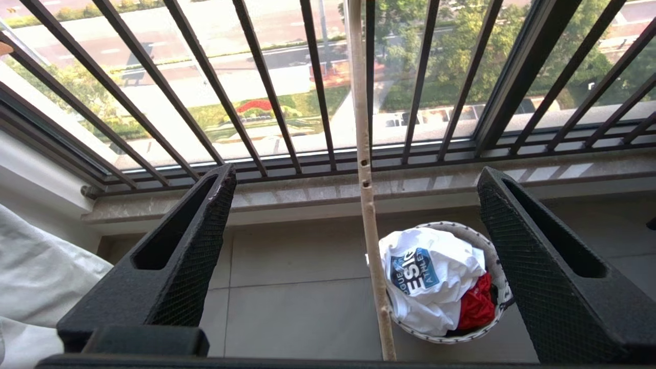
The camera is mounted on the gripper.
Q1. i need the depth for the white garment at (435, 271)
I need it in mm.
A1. 921

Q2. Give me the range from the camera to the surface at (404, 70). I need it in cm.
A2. 83.4

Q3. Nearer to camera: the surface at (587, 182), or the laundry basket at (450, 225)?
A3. laundry basket at (450, 225)

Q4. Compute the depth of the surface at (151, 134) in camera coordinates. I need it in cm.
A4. 95.5

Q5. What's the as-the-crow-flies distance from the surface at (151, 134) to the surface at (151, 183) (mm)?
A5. 357

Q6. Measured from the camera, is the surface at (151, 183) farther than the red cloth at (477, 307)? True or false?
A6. true

